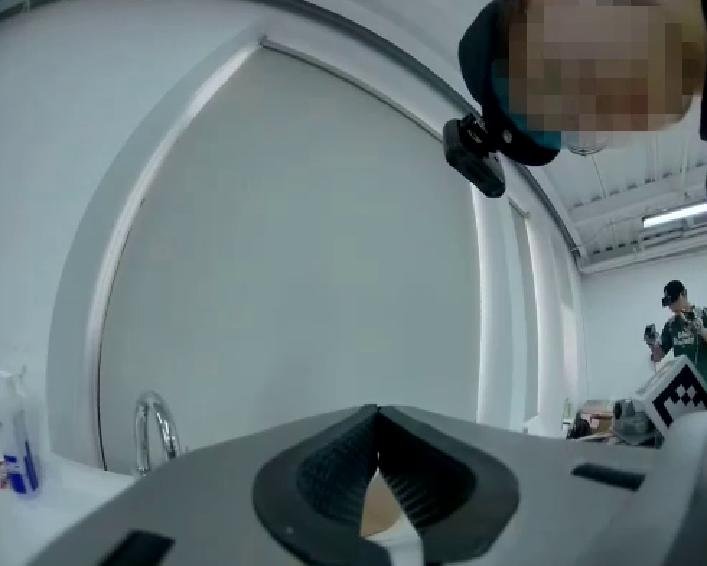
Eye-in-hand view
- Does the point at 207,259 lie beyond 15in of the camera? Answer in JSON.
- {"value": true}
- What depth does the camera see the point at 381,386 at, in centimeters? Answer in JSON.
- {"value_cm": 72}
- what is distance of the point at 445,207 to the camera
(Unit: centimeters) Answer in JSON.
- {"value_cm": 113}
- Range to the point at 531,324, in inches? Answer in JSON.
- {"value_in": 55}
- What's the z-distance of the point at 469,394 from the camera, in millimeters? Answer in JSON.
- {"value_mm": 916}
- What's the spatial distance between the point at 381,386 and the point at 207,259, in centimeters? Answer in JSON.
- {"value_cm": 69}
